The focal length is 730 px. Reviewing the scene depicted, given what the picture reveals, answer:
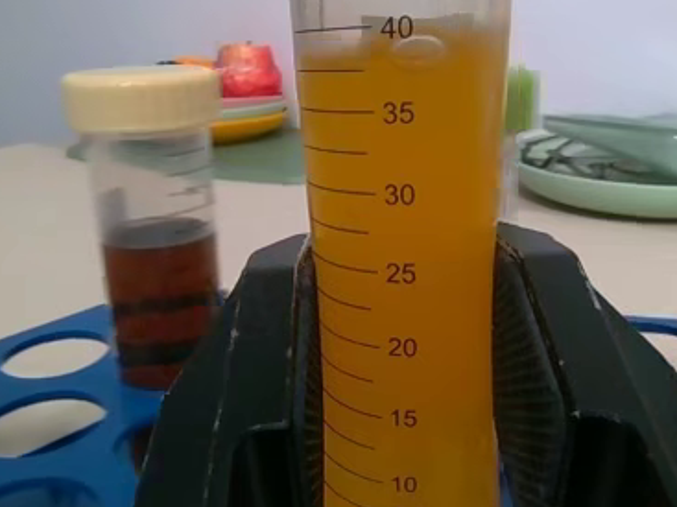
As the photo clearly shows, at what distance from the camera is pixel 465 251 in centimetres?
8.6

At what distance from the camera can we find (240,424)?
6.3 cm

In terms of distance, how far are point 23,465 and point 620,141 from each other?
417 millimetres

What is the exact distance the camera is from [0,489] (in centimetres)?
14.0

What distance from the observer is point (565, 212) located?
0.488m

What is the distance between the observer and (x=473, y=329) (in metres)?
0.091

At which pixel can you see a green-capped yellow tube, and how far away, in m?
(406, 192), 0.082 m

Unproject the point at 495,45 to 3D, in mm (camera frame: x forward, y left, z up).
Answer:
(82, -18, 23)

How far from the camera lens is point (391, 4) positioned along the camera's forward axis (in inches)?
3.01

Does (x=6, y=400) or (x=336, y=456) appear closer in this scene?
(x=336, y=456)

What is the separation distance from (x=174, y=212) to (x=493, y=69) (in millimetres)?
102

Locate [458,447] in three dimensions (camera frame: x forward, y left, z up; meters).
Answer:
(0.097, -0.016, -0.026)

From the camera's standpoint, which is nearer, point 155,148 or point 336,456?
point 336,456

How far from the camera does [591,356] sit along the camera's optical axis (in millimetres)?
68

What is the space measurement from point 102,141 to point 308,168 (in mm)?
86

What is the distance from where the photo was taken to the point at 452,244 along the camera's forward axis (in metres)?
0.085

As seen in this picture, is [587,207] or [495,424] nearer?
[495,424]

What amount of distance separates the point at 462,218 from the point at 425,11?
0.023 meters
